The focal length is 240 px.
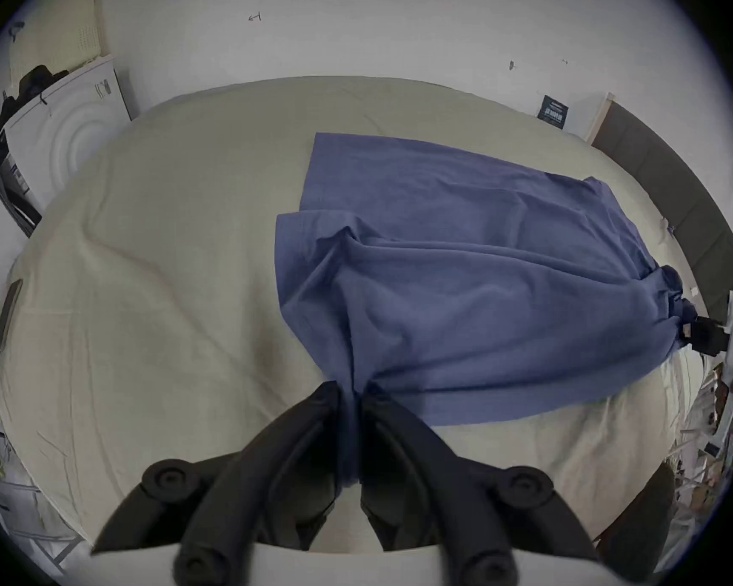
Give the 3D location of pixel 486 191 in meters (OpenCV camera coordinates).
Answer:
(0.139, -0.115, 0.241)

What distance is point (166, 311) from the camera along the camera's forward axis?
140 mm

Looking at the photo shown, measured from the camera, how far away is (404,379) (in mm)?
148

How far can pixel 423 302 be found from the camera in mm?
162

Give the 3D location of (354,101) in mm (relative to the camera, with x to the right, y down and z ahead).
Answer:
(-19, -394, 394)

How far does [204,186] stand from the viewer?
213 mm

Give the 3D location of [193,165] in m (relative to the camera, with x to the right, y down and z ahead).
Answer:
(-0.229, -0.170, 0.236)

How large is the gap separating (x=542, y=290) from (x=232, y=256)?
260 mm

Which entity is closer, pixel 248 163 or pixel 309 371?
pixel 309 371

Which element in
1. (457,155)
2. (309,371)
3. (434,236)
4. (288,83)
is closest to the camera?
(309,371)

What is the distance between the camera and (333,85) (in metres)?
0.494

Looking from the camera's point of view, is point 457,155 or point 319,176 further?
point 457,155

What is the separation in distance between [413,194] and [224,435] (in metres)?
0.251

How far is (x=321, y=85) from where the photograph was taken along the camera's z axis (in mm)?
489

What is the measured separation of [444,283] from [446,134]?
31.0cm

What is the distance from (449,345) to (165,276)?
0.227 meters

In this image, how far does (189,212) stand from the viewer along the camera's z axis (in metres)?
0.191

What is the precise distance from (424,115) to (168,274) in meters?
0.484

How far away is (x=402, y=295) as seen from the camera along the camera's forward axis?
16.4 centimetres

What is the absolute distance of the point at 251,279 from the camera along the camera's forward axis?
161 millimetres

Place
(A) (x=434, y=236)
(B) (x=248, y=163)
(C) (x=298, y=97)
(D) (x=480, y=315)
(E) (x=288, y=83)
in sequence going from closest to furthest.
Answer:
(D) (x=480, y=315) < (A) (x=434, y=236) < (B) (x=248, y=163) < (C) (x=298, y=97) < (E) (x=288, y=83)

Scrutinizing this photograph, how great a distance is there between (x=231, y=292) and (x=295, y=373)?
7.5cm

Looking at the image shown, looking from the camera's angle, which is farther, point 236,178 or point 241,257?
point 236,178
